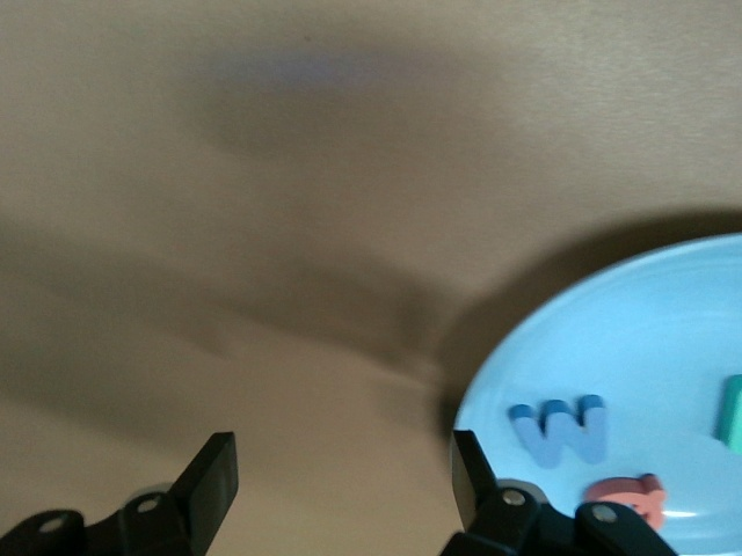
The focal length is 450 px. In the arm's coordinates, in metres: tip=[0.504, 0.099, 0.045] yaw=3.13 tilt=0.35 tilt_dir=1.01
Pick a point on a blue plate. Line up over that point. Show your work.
Blue plate: at (661, 336)
Going straight down, the gripper lands at: (368, 369)
Offset right in the picture ≈ 0.117 m
Offset up in the picture ≈ 0.029 m
Picture right, in the arm's axes = (cos(yaw), sin(yaw)) = (cos(3.13), sin(3.13)) = (-1.000, 0.012)
Picture up, in the arm's axes = (-sin(yaw), cos(yaw)) = (-0.012, -1.000)
Move = offset right × picture right + offset up × picture up = 0.117 × (-1.000, 0.012) + 0.029 × (-0.012, -1.000) = (-0.117, -0.028) m
Target = tip + move = (0.504, 0.099) + (-0.117, -0.028) = (0.387, 0.071) m
Distance to move = √((-0.117)² + (-0.028)²) = 0.120 m
Lined up before the move (within 0.02 m)? 0.120 ≥ 0.02, so no
